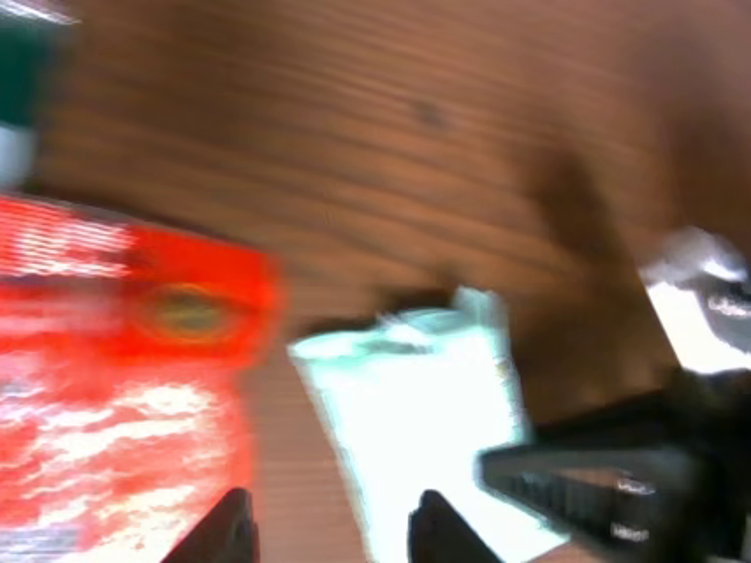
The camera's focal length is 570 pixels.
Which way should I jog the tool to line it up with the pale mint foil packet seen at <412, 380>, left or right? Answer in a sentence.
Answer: The pale mint foil packet seen at <412, 380> is positioned to the gripper's right.
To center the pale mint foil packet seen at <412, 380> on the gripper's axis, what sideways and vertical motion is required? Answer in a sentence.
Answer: The sideways and vertical offset from the gripper's axis to the pale mint foil packet seen at <412, 380> is 3.9 centimeters to the right and 7.0 centimeters down.
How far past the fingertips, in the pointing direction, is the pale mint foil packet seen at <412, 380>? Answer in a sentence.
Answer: To be level with the pale mint foil packet seen at <412, 380>, the gripper must still advance 15.3 centimeters.
